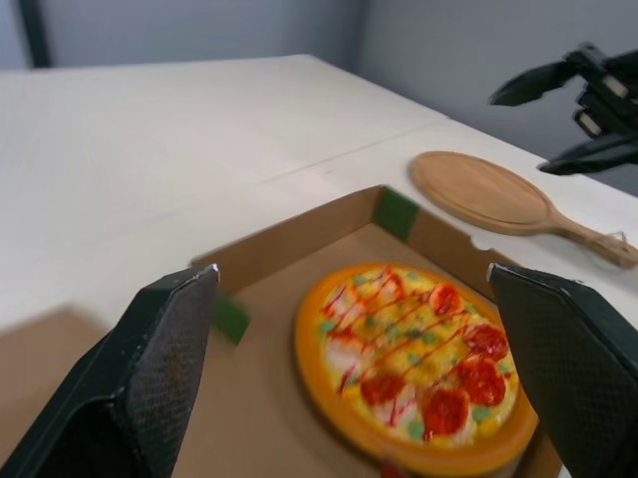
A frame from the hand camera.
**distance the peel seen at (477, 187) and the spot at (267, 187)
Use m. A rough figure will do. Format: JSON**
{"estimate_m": 0.27}

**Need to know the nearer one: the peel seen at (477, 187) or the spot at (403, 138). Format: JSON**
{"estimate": "peel seen at (477, 187)"}

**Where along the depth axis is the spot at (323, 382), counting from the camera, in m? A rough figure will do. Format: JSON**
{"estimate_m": 0.22}

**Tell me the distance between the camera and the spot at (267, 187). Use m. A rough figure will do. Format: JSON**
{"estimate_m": 0.42}

